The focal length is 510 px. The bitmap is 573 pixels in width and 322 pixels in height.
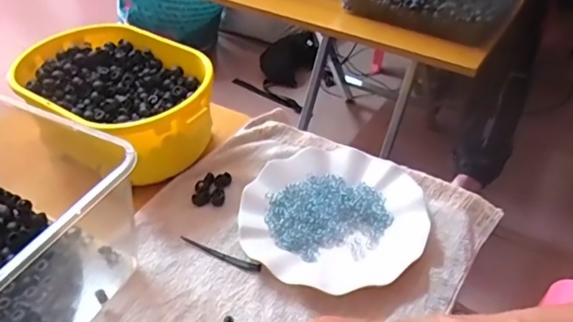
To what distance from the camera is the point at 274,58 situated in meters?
1.710

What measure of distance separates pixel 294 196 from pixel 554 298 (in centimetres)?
26.9

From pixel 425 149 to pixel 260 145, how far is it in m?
1.078

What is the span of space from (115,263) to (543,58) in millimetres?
1640

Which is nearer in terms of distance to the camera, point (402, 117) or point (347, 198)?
point (347, 198)

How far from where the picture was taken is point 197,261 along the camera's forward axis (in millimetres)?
494

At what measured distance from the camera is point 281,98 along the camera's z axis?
5.143 feet

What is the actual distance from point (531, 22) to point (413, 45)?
3.290 ft

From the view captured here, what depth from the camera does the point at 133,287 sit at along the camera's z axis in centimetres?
47.2

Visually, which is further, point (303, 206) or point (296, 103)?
point (296, 103)

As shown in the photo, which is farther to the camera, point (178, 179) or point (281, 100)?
point (281, 100)

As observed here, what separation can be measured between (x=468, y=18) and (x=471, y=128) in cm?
86.1

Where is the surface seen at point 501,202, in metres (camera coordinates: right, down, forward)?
(0.501, 0.096, 1.191)

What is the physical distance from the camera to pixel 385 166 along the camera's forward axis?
0.576 meters

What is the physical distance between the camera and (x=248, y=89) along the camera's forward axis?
161.0 cm

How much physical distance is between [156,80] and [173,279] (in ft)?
0.832

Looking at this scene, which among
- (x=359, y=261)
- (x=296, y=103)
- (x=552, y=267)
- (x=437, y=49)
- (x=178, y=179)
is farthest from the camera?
(x=296, y=103)

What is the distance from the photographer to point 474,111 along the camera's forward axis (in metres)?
1.605

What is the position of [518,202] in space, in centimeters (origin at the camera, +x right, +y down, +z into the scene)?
(53.6, 9.5, 118.0)

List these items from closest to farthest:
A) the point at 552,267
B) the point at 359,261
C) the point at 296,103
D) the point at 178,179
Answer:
the point at 359,261, the point at 178,179, the point at 552,267, the point at 296,103

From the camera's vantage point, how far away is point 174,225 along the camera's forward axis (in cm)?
52.4

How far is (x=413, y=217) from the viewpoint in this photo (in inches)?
20.78

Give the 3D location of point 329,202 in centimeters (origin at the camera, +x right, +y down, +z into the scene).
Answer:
(4.5, 4.3, 53.1)
